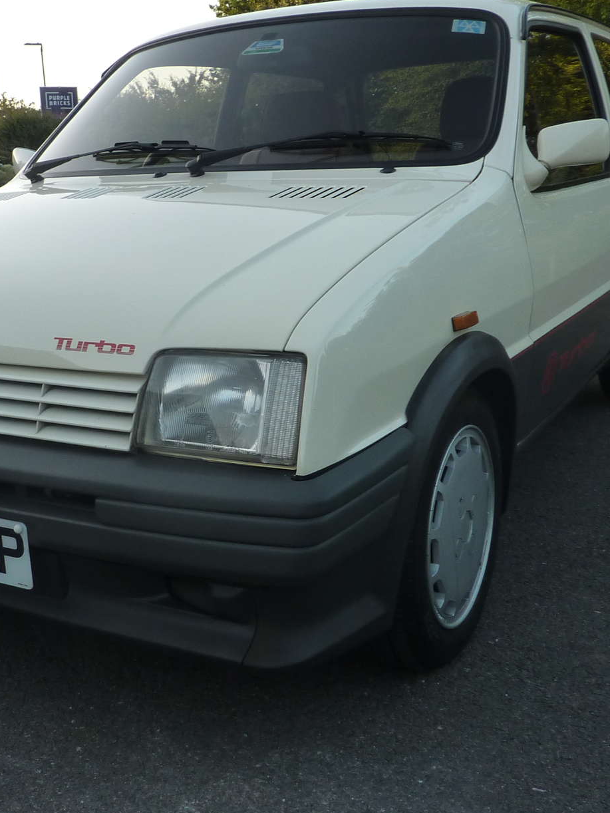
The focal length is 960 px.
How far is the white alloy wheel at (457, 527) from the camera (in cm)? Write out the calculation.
Edges: (472, 424), (451, 628)
True span ~ 39.0 cm
Apparent span = sqrt((472 - 451)**2 + (628 - 424)**2) = 205 px
Distance = focal length * true span / apparent span = 960 * 39.0 / 205 = 182.6 cm
